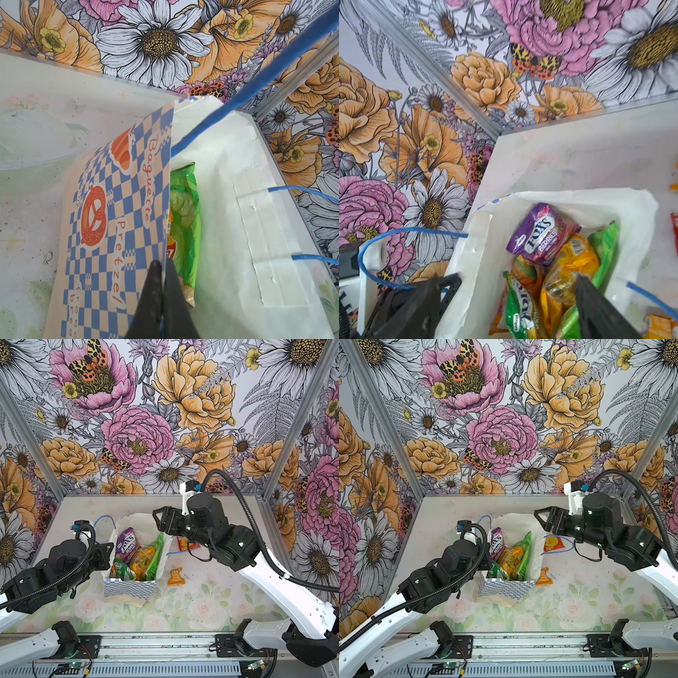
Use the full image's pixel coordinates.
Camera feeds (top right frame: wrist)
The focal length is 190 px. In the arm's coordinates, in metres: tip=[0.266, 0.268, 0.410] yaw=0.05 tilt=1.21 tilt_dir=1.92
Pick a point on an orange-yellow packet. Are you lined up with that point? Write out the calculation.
Orange-yellow packet: at (578, 258)
Where the gripper would land if lowered straight down: (635, 317)
Offset right in the picture ≈ -0.051 m
Offset up in the picture ≈ 0.087 m
Picture right, in the arm's axes = (cos(yaw), sin(yaw)) = (cos(0.05), sin(0.05)) = (0.999, 0.050)
Picture up, in the arm's axes = (-sin(yaw), cos(yaw)) = (-0.050, 0.999)
Move = offset right · picture right + offset up · picture up = -0.051 · (0.999, 0.050) + 0.087 · (-0.050, 0.999) = (-0.055, 0.084) m
New position = tip + move = (0.266, 0.268) + (-0.055, 0.084) = (0.211, 0.352) m
Distance to move = √((-0.055)² + 0.084²) = 0.100 m
Lined up (within 0.02 m)? 0.100 ≥ 0.02, so no
